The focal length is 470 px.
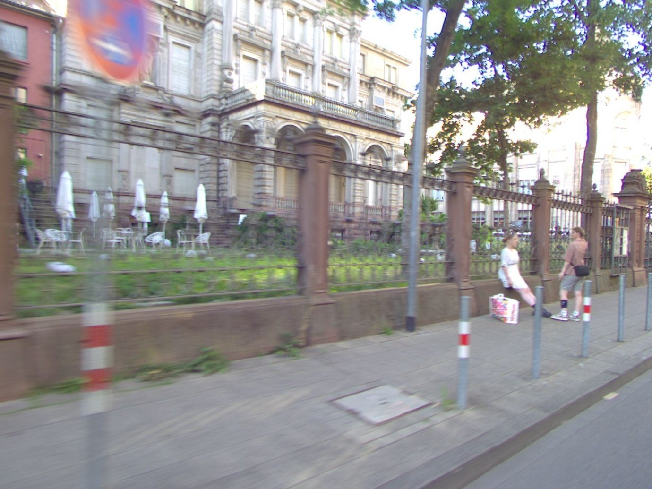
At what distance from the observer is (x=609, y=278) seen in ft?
43.9

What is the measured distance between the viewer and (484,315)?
8271 millimetres

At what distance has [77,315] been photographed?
3.84m

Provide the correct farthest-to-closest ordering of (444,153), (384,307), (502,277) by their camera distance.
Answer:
(444,153) > (502,277) > (384,307)

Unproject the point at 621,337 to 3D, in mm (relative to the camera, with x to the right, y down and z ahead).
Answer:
(4394, 1336, 7280)

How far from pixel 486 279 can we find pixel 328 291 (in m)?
4.02

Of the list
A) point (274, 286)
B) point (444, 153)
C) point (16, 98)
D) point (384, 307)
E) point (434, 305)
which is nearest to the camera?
point (16, 98)

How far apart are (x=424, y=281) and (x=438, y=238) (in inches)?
35.8

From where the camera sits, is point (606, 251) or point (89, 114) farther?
point (606, 251)

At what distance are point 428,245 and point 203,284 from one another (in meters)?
3.65

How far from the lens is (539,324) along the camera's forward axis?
307 inches

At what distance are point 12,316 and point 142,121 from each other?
7.05ft

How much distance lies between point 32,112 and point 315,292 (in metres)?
3.42

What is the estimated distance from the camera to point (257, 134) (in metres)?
5.19

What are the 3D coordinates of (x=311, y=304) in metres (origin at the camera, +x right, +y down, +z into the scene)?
(-0.18, 0.68, 5.58)

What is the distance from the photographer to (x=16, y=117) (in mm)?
3487

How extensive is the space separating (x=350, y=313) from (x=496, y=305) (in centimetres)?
343

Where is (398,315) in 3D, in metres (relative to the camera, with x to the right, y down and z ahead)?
(1.03, 0.98, 6.78)

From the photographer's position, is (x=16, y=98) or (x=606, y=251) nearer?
(x=16, y=98)

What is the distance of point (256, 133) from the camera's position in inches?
206

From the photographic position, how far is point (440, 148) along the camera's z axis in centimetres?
1281

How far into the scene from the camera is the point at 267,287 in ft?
19.9

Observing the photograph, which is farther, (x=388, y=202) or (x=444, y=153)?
(x=444, y=153)
